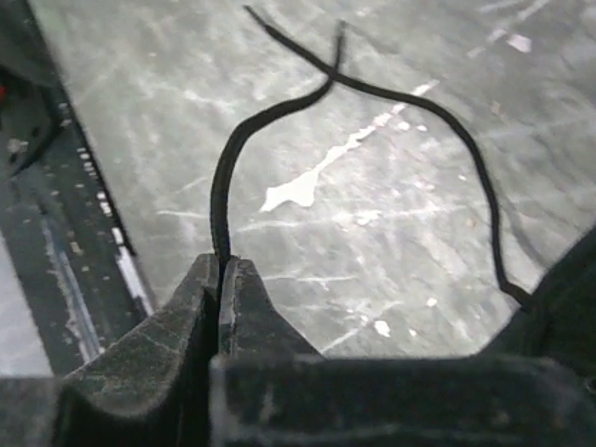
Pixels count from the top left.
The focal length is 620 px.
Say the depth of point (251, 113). 13 inches
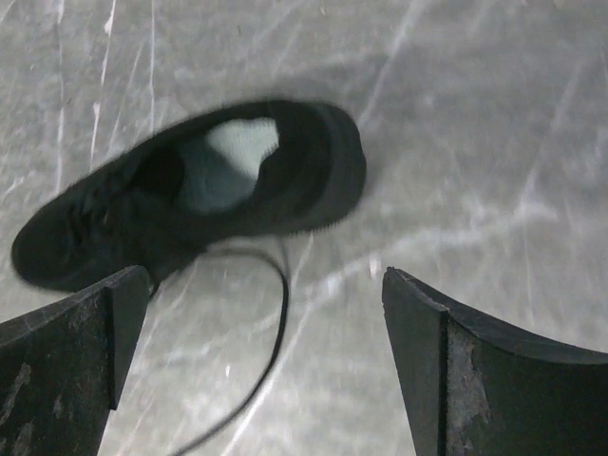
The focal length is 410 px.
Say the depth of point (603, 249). 10 inches
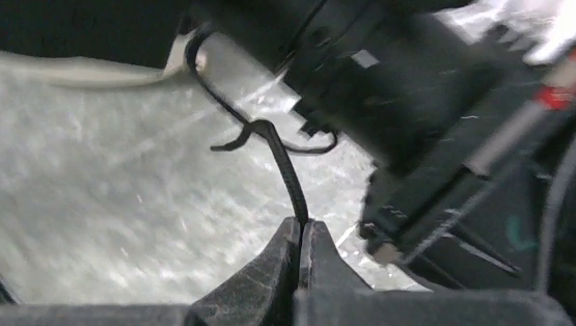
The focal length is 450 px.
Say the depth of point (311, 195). 14 inches
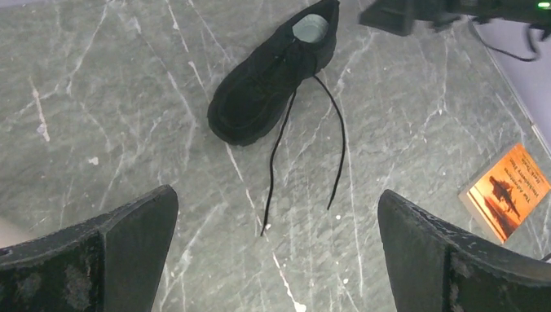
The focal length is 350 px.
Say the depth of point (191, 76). 22 inches
